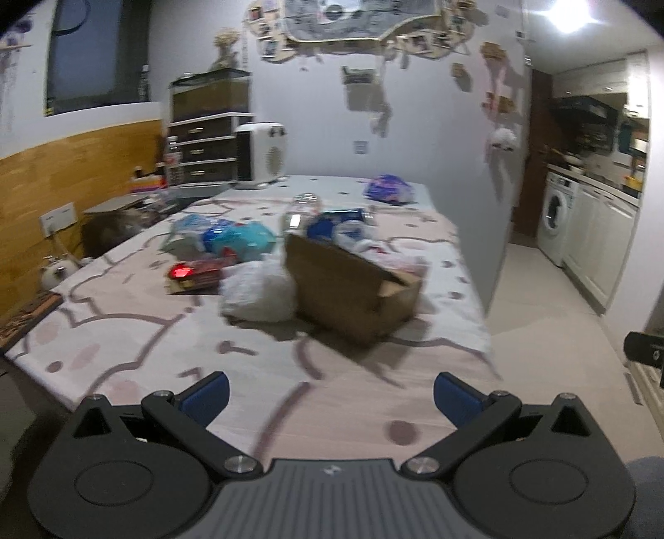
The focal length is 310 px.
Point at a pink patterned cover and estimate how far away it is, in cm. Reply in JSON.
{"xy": [137, 332], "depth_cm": 31.6}
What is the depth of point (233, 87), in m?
0.960
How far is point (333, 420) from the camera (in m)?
0.231
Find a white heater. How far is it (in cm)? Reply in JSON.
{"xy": [264, 156], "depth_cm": 96.1}
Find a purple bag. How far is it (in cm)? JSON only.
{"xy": [388, 189], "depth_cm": 81.8}
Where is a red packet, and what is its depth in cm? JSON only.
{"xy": [195, 274], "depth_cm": 38.8}
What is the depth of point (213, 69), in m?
1.008
